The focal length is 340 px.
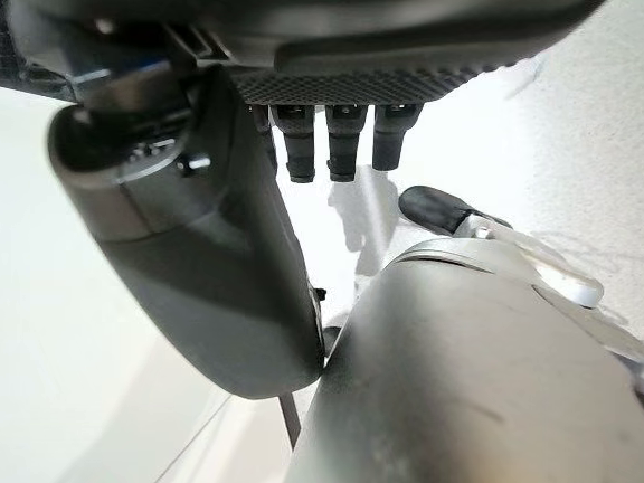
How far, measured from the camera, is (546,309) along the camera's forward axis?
83mm

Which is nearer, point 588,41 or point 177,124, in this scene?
point 177,124

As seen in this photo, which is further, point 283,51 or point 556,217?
point 556,217

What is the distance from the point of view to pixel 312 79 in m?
0.074

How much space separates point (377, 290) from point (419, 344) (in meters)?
0.034

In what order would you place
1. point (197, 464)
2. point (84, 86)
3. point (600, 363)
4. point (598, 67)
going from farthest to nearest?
point (598, 67) > point (197, 464) > point (600, 363) > point (84, 86)

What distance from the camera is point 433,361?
6.5 cm

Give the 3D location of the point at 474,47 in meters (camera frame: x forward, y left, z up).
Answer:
(0.058, -0.026, 0.033)

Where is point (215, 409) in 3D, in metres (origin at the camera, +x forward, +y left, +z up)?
(0.485, 0.154, -0.243)

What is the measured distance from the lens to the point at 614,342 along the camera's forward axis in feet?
0.304

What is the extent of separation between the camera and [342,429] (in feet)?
0.219

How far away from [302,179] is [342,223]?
1.682 feet

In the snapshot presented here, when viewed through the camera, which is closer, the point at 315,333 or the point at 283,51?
the point at 283,51

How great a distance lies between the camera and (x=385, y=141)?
161mm

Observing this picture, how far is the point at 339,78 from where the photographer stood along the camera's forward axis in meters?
0.083

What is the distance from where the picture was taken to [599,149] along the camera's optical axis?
1.937ft

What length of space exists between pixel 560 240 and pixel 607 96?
254mm

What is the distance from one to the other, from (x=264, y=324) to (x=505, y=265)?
0.105 meters

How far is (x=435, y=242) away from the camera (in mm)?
150

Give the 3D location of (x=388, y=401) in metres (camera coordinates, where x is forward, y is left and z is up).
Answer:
(0.062, -0.012, -0.030)

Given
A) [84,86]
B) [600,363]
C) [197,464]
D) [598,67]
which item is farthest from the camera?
[598,67]

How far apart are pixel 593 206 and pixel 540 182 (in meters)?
0.092

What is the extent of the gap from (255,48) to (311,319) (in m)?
0.055
